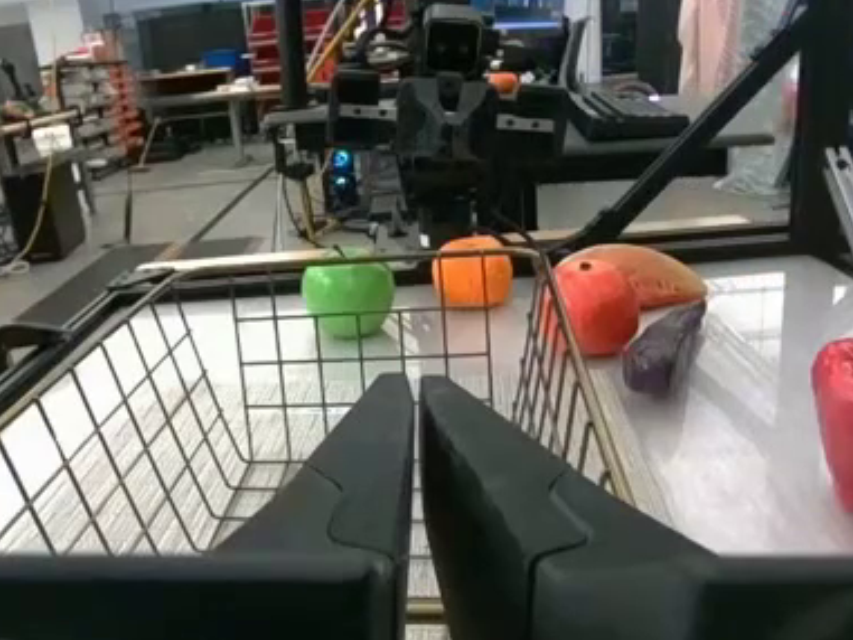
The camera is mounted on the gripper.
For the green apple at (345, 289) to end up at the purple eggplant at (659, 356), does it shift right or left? right
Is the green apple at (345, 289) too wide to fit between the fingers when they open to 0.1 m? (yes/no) No
